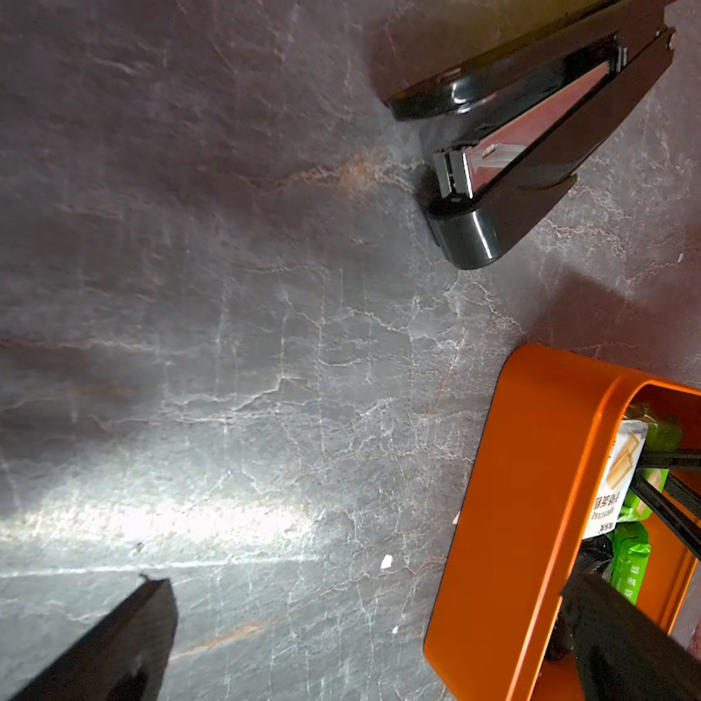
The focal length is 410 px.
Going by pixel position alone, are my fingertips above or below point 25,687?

above

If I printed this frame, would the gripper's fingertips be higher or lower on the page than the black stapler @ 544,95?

lower

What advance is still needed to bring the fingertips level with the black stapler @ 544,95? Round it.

12 cm

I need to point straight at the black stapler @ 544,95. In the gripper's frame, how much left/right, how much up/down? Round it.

7 cm right, then 10 cm up

